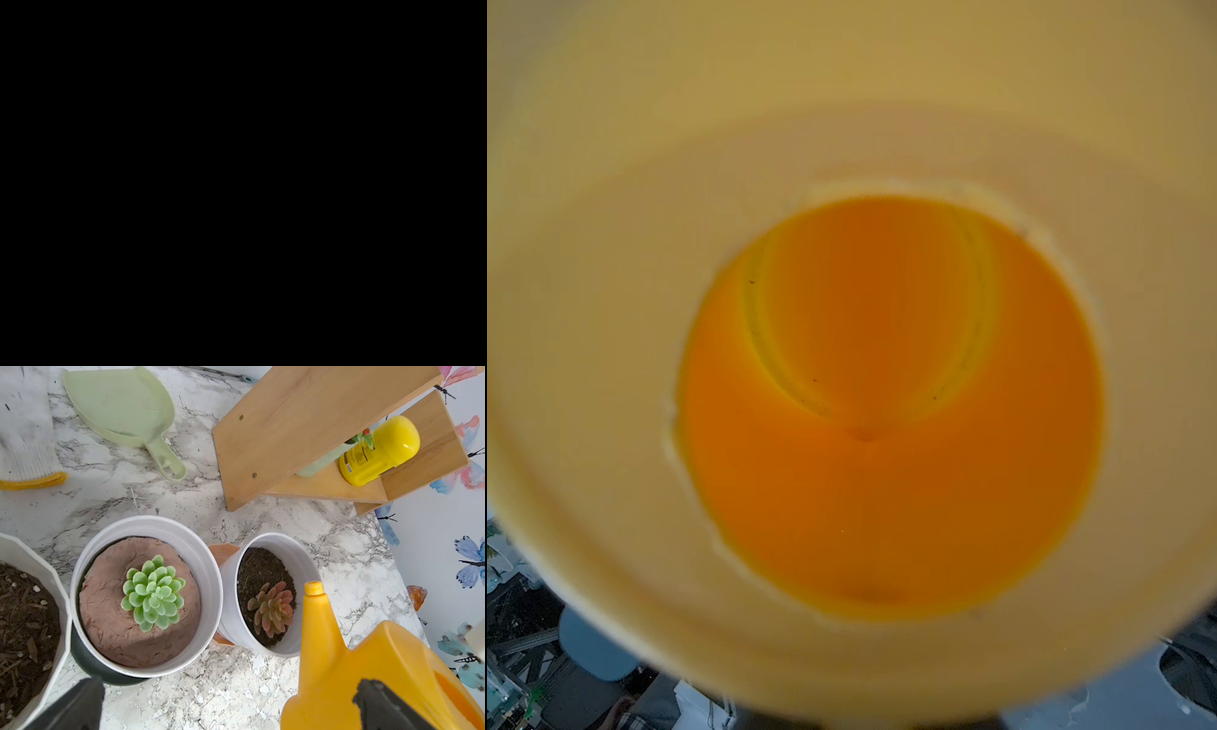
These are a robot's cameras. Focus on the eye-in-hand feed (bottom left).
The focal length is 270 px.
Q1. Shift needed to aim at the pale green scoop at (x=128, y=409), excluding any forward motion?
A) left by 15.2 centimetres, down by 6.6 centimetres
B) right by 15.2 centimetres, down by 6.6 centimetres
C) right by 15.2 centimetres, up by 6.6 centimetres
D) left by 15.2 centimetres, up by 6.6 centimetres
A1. D

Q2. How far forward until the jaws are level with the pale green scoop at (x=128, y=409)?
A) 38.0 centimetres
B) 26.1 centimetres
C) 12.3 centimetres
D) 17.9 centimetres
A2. A

